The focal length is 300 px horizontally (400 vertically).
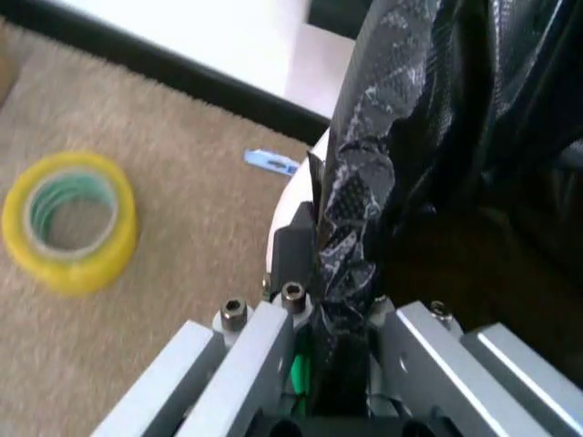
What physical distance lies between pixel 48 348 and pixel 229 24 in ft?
1.18

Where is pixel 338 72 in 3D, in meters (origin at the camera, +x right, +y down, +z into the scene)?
(0.071, -0.162, 0.427)

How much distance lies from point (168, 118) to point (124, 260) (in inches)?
7.27

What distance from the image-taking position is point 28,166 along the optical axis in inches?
14.20

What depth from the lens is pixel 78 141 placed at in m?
0.39

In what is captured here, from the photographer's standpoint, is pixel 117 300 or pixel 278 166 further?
pixel 278 166

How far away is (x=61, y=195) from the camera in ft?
1.14

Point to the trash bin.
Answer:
(295, 195)

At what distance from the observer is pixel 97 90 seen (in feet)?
1.39

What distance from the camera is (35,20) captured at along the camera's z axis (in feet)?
1.34

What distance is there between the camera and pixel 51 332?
31.3 cm

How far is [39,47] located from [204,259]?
0.33m

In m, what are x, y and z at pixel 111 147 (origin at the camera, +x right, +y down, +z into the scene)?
(-0.247, -0.077, 0.404)

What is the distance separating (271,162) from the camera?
48.6 cm

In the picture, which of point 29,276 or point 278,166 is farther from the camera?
point 278,166

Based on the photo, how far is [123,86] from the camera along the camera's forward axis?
17.42 inches

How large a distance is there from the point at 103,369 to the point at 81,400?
0.03 metres

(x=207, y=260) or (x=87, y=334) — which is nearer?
(x=87, y=334)
